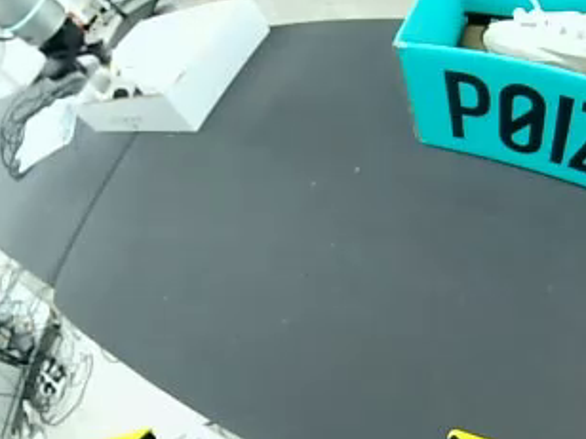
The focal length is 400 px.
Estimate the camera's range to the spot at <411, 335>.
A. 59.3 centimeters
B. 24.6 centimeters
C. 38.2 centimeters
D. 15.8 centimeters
C
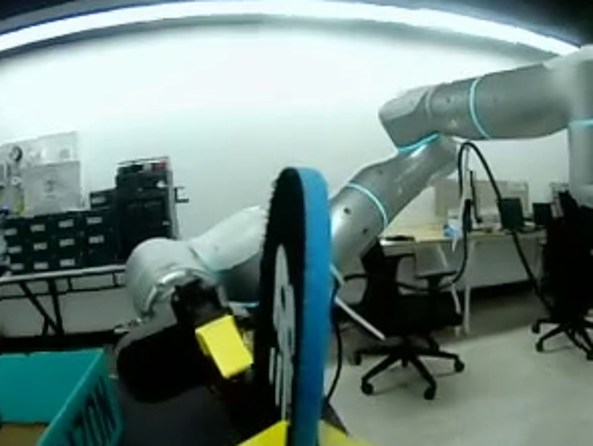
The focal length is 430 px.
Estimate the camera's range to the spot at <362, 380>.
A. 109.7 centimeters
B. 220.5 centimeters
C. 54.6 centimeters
B
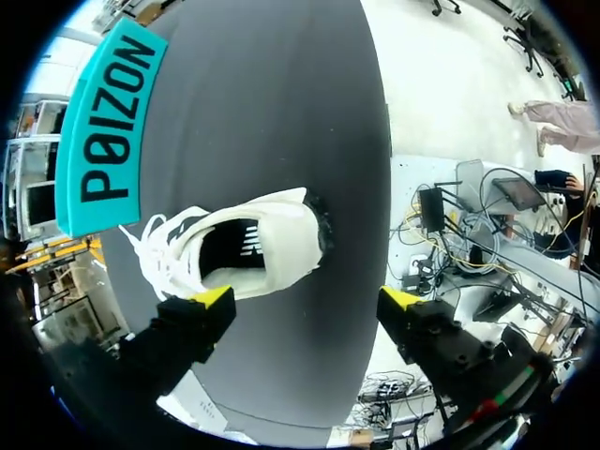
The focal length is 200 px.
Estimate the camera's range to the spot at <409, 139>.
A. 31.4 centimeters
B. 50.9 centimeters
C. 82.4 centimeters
C
